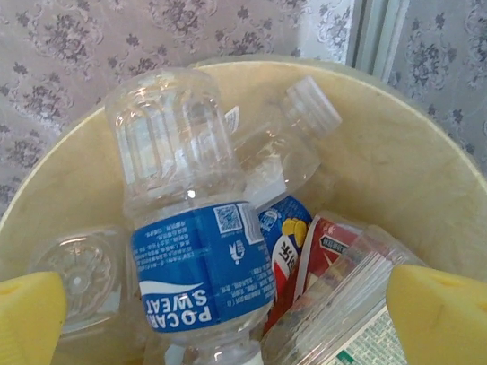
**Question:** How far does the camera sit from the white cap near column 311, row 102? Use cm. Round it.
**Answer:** About 22 cm.

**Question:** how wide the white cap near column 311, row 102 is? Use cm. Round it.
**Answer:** About 2 cm.

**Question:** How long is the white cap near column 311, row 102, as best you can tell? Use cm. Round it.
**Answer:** About 4 cm.

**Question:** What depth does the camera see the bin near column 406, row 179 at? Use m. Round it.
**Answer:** About 0.23 m.

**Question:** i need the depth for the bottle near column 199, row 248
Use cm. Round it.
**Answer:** About 15 cm.

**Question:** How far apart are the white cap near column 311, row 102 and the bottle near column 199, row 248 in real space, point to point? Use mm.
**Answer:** About 126 mm.

